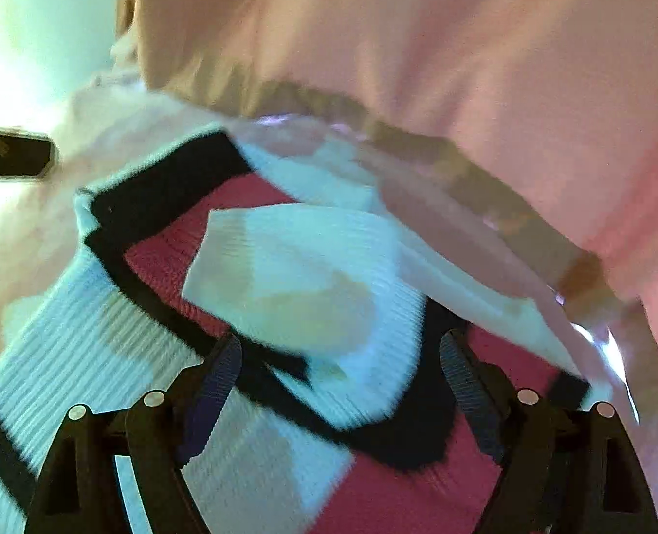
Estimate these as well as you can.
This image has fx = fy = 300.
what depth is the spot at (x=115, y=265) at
19.6 cm

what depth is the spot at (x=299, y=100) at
28.6 cm

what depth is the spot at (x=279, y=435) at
16.4 cm

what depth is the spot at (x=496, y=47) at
16.9 cm

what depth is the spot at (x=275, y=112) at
30.9 cm

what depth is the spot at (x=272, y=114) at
31.2 cm

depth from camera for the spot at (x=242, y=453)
15.0 cm

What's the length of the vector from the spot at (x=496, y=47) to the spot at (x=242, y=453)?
34.8 cm

